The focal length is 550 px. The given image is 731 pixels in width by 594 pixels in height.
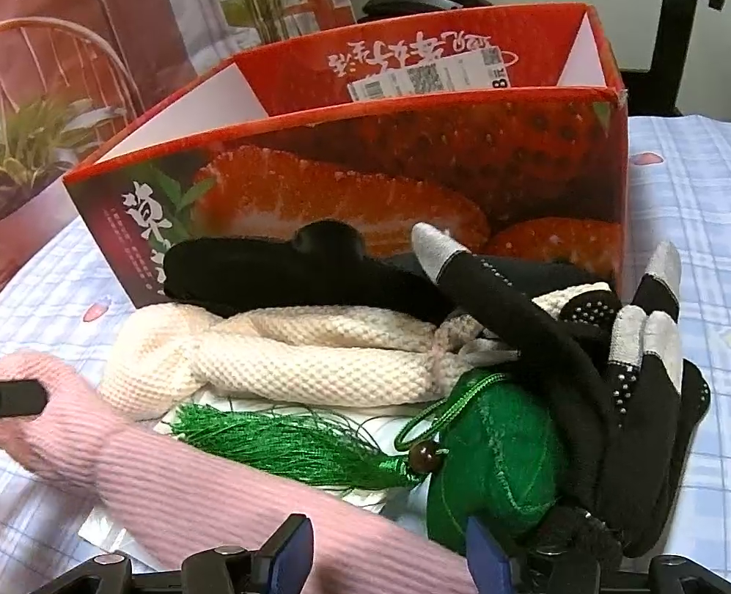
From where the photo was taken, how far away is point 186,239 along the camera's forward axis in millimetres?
297

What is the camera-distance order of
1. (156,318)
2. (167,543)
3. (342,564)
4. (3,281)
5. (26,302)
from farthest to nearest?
(3,281) > (26,302) > (156,318) > (167,543) > (342,564)

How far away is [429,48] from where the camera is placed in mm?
399

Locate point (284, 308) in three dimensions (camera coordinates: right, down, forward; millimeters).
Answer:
(-41, 5, 279)

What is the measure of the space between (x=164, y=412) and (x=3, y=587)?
14.2 centimetres

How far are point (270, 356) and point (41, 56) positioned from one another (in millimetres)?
635

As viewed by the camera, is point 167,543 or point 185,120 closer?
point 167,543

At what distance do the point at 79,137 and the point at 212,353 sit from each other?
57.8 cm

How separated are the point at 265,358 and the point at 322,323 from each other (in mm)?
31

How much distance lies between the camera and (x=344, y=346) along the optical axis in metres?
0.251

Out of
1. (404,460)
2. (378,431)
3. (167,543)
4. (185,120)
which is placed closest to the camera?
(167,543)

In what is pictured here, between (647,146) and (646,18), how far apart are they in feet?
2.857

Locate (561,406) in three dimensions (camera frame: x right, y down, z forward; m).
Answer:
(0.062, 0.034, 0.164)

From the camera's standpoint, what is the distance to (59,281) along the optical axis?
0.500m

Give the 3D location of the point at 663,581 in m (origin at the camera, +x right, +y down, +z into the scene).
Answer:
(0.048, 0.043, 0.069)

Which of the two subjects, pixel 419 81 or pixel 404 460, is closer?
pixel 404 460

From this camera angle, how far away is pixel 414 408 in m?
0.231

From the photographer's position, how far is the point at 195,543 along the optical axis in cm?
15.8

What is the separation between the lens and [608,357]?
0.173 meters

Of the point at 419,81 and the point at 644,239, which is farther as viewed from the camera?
the point at 419,81

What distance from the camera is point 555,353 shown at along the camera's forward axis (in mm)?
169

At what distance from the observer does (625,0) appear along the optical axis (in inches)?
39.60

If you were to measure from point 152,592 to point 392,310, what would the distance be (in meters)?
0.180
